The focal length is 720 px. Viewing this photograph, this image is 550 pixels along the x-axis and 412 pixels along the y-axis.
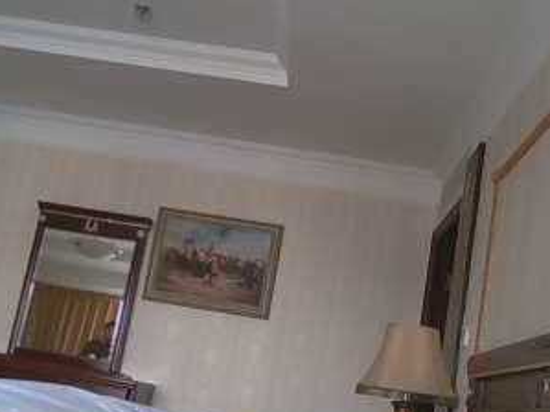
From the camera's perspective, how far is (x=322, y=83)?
3544mm

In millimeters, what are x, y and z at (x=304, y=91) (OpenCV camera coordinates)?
(148, -570, 3669)

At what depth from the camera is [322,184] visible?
4.431 meters

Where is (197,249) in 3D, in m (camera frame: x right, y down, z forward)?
(-0.463, 0.264, 4.346)

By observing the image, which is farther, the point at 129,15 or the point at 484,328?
the point at 129,15

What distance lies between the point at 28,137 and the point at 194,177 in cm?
108.6

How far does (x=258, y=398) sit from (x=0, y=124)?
235.7cm

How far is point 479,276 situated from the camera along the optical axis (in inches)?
115.88

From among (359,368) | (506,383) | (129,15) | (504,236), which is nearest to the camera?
(506,383)

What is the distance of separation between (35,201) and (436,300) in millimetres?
2489

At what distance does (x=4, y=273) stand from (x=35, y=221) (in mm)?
364

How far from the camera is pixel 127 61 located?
3659mm

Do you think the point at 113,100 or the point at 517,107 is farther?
the point at 113,100

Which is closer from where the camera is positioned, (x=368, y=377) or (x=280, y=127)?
(x=368, y=377)

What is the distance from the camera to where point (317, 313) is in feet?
13.858

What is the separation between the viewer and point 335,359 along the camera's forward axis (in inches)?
163.28

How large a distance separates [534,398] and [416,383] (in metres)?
1.021

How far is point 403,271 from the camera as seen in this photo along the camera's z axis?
4273mm

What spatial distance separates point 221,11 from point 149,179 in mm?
1472

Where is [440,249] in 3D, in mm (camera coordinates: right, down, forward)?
(953, 252, 4147)

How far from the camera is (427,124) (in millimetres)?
3790

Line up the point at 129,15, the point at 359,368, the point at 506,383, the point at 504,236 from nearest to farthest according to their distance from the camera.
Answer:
the point at 506,383, the point at 504,236, the point at 129,15, the point at 359,368

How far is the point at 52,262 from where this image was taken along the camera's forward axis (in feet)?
14.198
